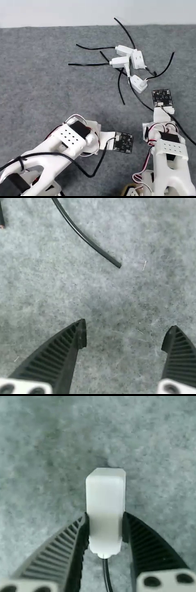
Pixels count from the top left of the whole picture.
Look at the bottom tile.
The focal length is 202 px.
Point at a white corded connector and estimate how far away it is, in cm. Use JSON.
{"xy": [105, 495], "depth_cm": 11.5}
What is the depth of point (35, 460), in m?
0.143
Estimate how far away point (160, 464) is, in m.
0.130
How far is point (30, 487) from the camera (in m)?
0.150
